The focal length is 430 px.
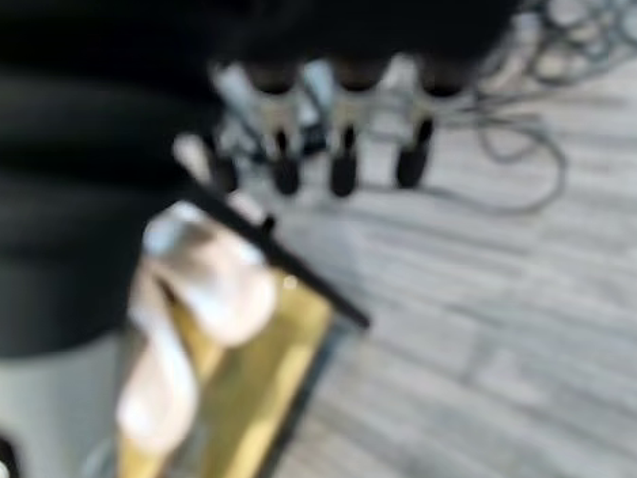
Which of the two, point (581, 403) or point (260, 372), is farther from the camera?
point (260, 372)

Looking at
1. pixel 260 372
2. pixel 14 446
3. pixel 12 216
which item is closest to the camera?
pixel 12 216

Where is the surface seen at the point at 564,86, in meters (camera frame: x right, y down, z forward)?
(0.442, -0.273, 0.783)

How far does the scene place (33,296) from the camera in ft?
0.268

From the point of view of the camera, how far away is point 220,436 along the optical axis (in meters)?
0.623

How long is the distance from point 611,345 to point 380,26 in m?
0.642

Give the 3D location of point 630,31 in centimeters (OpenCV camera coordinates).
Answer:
(56.1, -37.1, 78.3)

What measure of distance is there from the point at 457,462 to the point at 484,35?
0.610m

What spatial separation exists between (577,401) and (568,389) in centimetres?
1.8

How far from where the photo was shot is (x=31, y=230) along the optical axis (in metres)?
0.072

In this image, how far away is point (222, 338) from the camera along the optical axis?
451mm

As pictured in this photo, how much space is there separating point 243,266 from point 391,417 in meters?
0.342

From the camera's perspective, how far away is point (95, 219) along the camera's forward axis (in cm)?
7.5

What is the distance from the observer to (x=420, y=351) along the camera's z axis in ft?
2.158

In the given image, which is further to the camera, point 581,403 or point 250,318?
point 581,403

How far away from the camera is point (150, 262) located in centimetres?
50.9

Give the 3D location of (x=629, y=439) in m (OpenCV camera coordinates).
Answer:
(0.382, 0.247, 0.508)

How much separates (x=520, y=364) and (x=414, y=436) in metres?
0.183

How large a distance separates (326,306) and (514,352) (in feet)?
0.916

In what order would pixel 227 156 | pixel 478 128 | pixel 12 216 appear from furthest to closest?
pixel 478 128 > pixel 227 156 > pixel 12 216

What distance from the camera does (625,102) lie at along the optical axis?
0.722m

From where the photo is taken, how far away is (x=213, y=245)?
1.645 ft

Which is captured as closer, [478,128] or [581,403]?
[581,403]
